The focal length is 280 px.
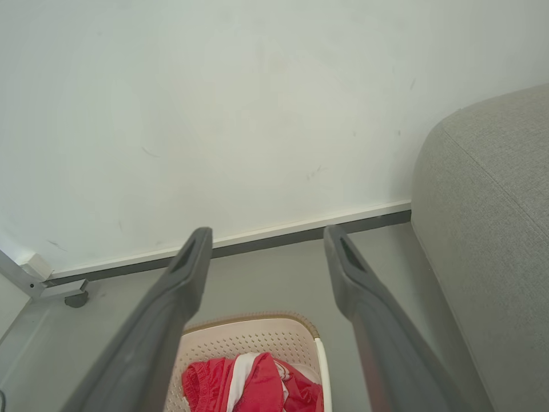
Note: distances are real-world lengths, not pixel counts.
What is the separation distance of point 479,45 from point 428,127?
0.169 meters

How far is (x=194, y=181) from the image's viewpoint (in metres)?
0.735

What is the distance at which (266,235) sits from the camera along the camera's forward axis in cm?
80.7

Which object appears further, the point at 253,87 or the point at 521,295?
the point at 253,87

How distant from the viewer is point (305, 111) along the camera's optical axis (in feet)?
2.040

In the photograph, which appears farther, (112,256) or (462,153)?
(112,256)

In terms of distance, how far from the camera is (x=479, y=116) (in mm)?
430

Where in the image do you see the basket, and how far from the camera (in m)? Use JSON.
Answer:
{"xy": [255, 338], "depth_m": 0.530}

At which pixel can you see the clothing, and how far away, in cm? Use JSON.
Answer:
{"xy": [255, 384], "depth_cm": 47.9}

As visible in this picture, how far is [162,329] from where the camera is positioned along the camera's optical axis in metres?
0.073

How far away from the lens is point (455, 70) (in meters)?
0.556

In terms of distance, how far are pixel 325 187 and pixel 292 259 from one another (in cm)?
22.5

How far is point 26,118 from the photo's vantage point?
2.197 ft

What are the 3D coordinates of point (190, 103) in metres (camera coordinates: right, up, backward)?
(-0.185, 0.223, -0.629)

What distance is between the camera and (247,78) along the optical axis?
1.944 feet

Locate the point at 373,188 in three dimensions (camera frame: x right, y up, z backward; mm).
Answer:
(252, 44, -714)

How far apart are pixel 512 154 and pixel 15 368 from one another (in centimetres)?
127.5

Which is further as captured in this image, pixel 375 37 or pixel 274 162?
pixel 274 162

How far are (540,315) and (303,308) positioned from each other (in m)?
0.476
